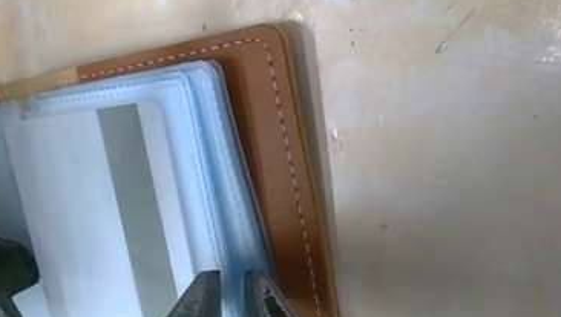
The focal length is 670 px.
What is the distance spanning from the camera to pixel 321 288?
144mm

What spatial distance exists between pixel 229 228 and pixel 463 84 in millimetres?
61

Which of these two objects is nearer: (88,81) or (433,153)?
(433,153)

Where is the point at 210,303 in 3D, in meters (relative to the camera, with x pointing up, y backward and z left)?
(-0.027, -0.122, 0.013)

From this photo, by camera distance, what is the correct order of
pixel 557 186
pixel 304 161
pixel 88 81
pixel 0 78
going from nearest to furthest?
pixel 557 186, pixel 304 161, pixel 88 81, pixel 0 78

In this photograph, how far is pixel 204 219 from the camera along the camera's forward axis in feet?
0.504

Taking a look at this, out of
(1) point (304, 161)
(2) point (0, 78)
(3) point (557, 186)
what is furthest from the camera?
(2) point (0, 78)

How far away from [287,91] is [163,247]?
5.3cm

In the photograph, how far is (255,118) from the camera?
143mm

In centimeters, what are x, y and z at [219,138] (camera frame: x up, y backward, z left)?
(0.4, -14.6, 1.3)

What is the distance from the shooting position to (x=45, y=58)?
0.594 ft

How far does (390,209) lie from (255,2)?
52 millimetres

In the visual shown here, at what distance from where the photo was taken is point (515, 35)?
0.116m

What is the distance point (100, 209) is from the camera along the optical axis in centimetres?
17.3

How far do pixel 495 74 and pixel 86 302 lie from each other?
0.127m

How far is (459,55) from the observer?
0.121 m

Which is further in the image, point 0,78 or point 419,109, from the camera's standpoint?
point 0,78

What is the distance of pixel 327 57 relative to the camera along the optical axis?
0.445 ft

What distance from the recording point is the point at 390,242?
13.6 centimetres

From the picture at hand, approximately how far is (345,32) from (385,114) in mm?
18

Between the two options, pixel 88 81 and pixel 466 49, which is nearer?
pixel 466 49

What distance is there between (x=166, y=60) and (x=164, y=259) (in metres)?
0.049

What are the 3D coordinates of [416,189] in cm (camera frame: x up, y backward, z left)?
(-0.6, -13.1, -2.6)
